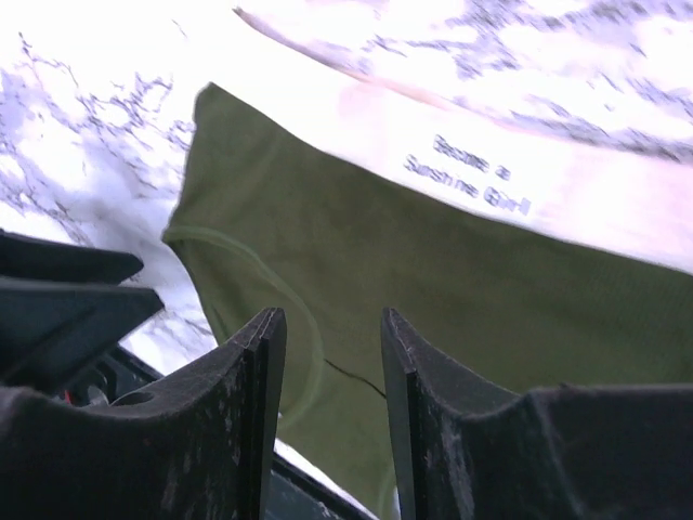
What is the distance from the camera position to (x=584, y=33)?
5.91 inches

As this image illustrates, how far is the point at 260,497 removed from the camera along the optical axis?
4.06 inches

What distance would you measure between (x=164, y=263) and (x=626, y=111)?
0.279 meters

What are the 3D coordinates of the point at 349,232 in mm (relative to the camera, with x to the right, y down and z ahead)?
(0, -16, 220)

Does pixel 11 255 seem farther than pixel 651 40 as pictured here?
Yes

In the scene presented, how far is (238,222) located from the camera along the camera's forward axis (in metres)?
0.253

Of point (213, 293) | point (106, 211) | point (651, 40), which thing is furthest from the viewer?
point (106, 211)

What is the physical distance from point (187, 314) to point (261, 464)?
22.2 centimetres

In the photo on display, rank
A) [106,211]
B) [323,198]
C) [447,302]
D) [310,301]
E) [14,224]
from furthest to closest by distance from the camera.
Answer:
1. [14,224]
2. [106,211]
3. [310,301]
4. [323,198]
5. [447,302]

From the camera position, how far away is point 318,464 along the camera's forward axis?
28.2 cm

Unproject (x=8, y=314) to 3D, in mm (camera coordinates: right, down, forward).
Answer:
(-162, 24, 198)

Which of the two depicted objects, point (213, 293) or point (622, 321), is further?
point (213, 293)

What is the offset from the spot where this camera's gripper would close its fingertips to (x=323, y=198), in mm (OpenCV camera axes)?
(-8, -53, 72)

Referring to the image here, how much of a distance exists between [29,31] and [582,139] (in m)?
0.352

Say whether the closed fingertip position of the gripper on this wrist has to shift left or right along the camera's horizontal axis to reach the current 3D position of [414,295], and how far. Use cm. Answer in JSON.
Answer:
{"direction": "right", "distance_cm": 3.7}

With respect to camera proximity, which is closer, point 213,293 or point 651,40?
point 651,40

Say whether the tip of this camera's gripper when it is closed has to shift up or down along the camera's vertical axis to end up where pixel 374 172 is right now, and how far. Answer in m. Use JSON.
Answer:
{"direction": "up", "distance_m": 0.063}

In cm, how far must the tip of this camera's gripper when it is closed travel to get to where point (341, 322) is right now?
9.2

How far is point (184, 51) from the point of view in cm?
23.3

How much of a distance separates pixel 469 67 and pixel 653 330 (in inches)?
4.98

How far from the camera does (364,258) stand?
220 millimetres

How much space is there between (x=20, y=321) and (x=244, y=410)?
6.96 inches

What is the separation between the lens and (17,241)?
261mm

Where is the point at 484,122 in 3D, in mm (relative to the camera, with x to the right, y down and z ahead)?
(56, -58, 175)

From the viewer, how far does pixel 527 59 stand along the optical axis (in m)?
0.160

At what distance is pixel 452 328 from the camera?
0.669 feet

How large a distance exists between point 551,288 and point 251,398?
5.36 inches
